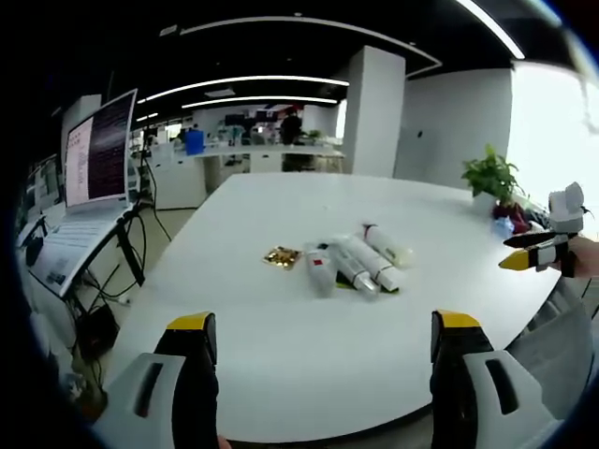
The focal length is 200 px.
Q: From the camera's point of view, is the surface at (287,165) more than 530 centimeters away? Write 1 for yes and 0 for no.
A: 0
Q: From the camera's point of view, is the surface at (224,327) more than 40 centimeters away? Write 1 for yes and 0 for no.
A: 0
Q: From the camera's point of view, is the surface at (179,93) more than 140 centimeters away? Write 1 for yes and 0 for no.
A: 1
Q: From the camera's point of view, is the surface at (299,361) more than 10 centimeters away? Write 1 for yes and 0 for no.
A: 1
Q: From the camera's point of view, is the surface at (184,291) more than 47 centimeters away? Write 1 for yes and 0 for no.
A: 0
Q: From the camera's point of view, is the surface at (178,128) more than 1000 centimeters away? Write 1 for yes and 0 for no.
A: 0
